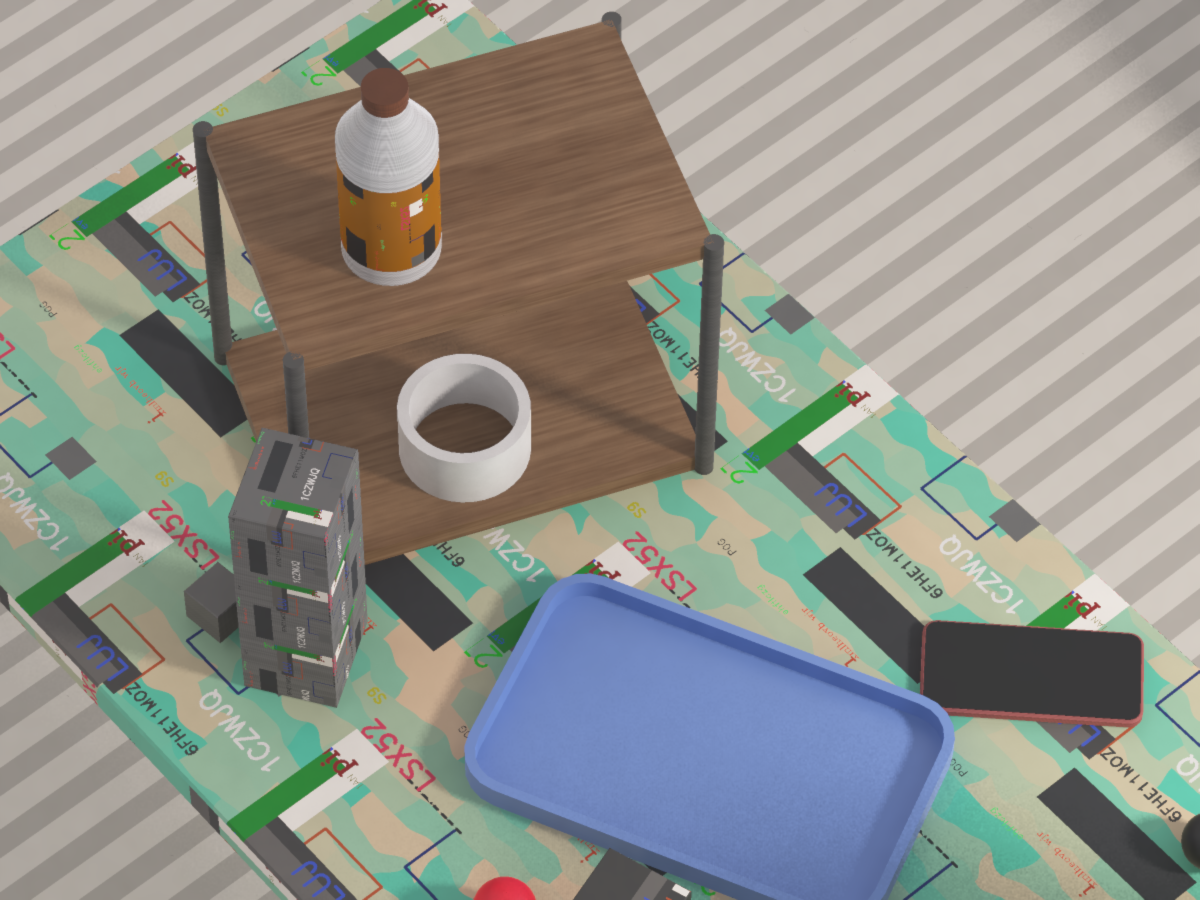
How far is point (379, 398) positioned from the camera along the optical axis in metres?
3.482

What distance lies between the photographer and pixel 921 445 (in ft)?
11.424

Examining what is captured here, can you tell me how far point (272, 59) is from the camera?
181.57 inches

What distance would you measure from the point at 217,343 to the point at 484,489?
227 mm

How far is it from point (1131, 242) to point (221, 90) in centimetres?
85.0

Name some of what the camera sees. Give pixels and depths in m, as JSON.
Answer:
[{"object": "phone", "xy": [1033, 673], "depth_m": 3.366}, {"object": "box", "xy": [299, 566], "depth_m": 3.220}]

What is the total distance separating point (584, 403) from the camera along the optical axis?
3.481 m

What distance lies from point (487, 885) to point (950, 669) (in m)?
0.364

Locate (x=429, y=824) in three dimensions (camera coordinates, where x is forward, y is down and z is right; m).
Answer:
(3.304, 0.250, -0.114)

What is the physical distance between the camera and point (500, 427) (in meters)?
3.469

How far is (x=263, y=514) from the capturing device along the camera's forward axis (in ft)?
10.478

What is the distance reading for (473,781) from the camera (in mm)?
3309

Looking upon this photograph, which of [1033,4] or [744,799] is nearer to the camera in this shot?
[744,799]

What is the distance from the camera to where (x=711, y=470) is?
346.6 cm

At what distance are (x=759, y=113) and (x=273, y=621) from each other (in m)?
1.411

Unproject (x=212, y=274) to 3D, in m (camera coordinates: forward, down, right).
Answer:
(3.428, -0.121, -0.268)

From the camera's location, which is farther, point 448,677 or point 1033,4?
point 1033,4

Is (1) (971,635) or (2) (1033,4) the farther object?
(2) (1033,4)
